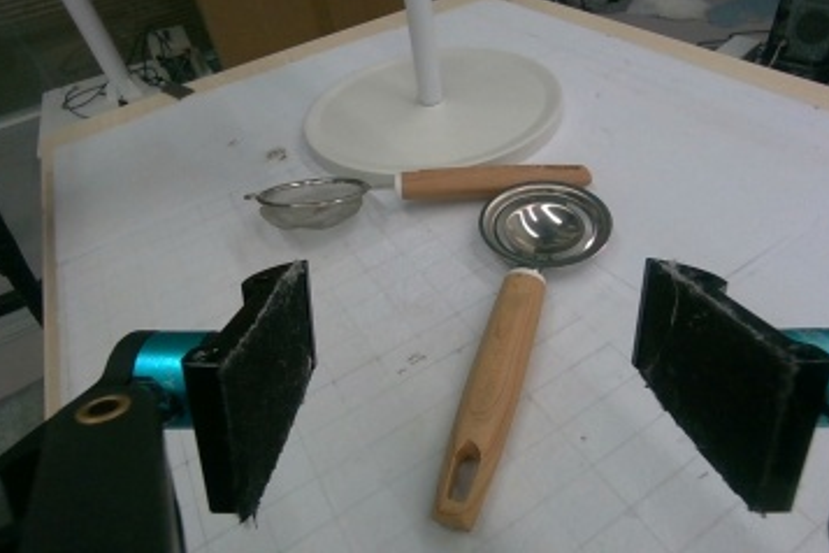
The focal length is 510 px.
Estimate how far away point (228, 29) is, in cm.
165.7
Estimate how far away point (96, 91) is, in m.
2.108
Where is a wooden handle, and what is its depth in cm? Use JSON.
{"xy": [488, 400], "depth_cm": 20.1}
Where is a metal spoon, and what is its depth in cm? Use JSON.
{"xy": [544, 221], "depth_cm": 28.2}
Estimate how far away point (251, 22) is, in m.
1.665
